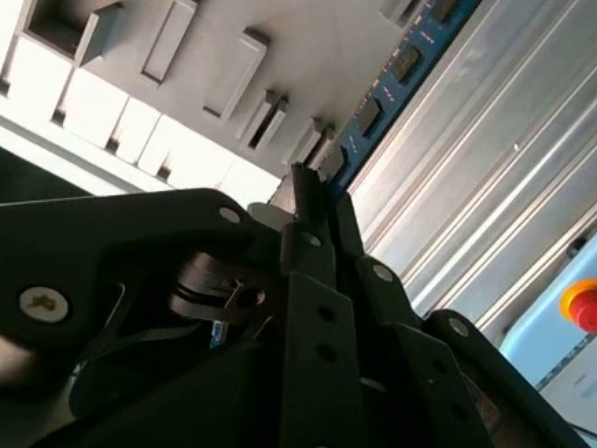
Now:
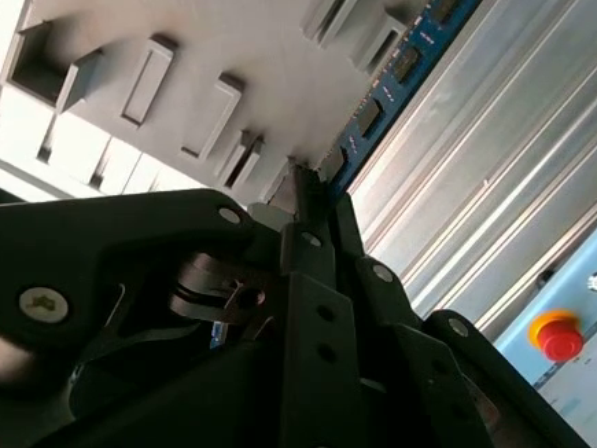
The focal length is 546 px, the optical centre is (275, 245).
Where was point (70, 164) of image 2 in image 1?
[86, 128]
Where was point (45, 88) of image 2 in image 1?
[63, 41]
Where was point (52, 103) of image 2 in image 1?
[71, 55]
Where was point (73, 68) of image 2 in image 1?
[93, 16]
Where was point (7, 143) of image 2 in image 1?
[20, 106]
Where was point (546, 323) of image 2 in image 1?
[579, 293]
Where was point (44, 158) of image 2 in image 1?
[59, 121]
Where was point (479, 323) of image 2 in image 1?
[506, 296]
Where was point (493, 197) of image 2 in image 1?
[524, 161]
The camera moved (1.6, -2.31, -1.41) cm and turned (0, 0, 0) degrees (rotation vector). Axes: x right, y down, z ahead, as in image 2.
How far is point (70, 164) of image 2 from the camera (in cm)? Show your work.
Same point in image 1: (86, 128)
Lens distortion: small
Corrected for the turn = (86, 128) rotated by (0, 0, 0) degrees = (86, 128)
Disparity in y = 128 - 164 = -36 px
Pixels from centre = 128 - 245 = -117 px
Depth = (focal length * move down - pixels from centre * move ahead) / disparity = (546 * (-2.31) - (-117) * (-1.41)) / (-36) = (-1261.26 - 164.97) / (-36) = -1426.23 / (-36) = 39.6 cm
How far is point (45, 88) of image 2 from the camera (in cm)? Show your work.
Same point in image 1: (63, 41)
Lens distortion: small
Corrected for the turn = (63, 41) rotated by (0, 0, 0) degrees = (63, 41)
Disparity in y = 41 - 88 = -47 px
Pixels from centre = 41 - 245 = -204 px
Depth = (focal length * move down - pixels from centre * move ahead) / disparity = (546 * (-2.31) - (-204) * (-1.41)) / (-47) = (-1261.26 - 287.64) / (-47) = -1548.9 / (-47) = 33.0 cm
